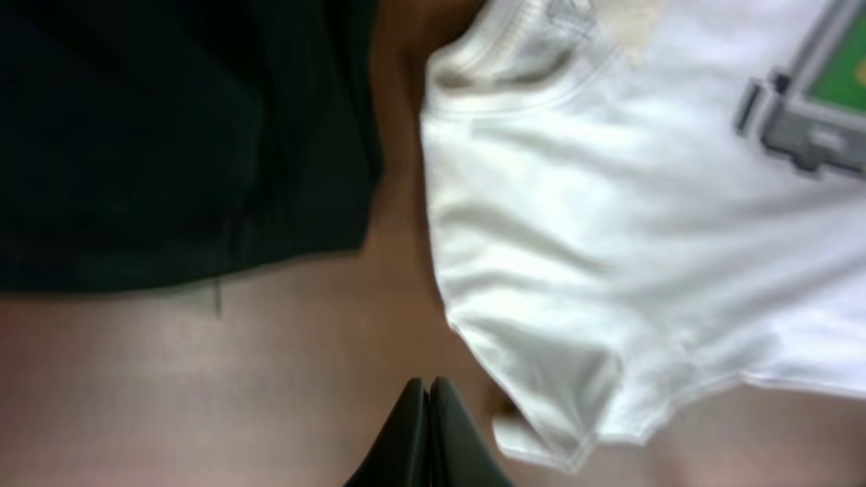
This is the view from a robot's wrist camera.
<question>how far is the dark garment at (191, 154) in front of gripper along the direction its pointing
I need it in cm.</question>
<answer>Roughly 7.0 cm</answer>
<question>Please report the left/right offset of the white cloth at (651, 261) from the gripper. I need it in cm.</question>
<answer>13.7 cm to the right</answer>
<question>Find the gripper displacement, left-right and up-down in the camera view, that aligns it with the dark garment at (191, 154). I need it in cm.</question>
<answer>7.9 cm to the left, then 3.6 cm up</answer>
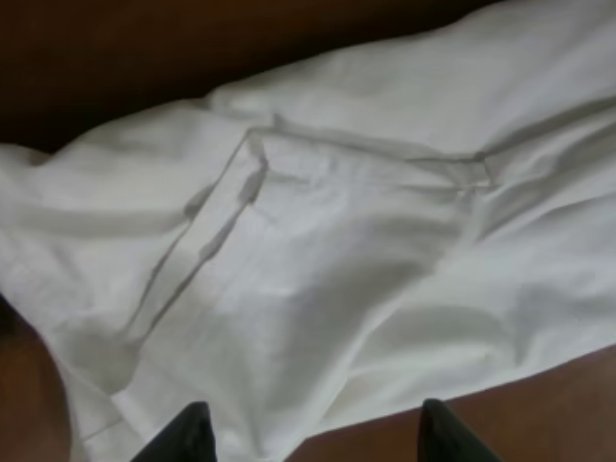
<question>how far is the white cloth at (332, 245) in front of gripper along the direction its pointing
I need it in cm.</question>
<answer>Roughly 16.1 cm</answer>
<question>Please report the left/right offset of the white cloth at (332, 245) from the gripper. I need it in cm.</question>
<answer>0.6 cm to the right</answer>
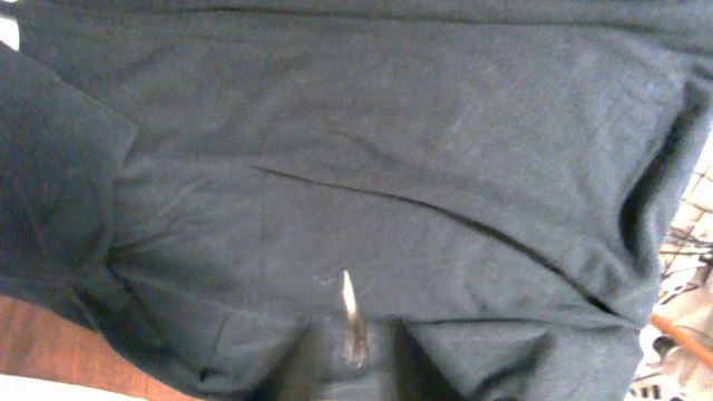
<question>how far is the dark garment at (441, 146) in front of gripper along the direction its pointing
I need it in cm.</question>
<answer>Roughly 13.4 cm</answer>
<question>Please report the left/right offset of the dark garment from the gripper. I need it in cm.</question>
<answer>5.1 cm to the right</answer>
